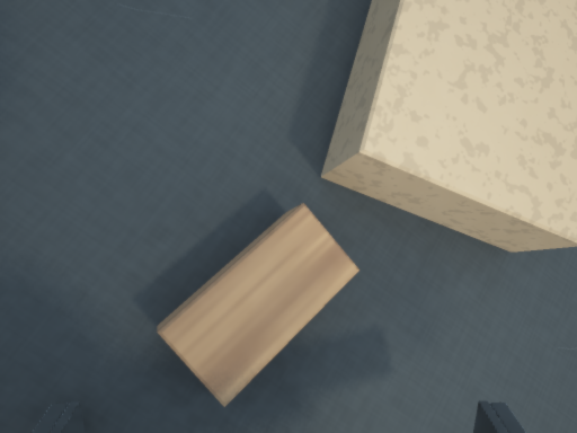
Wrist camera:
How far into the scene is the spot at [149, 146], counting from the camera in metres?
0.119 meters.
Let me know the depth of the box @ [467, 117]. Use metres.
0.117 meters.
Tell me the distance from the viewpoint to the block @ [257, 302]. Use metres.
0.104 meters.
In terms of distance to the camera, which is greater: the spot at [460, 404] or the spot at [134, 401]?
The spot at [460, 404].
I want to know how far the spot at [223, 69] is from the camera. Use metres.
0.129 meters.
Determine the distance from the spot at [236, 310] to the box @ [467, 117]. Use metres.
0.079 meters.
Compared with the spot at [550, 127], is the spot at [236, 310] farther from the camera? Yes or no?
No.
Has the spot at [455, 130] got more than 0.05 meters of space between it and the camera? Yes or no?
Yes.
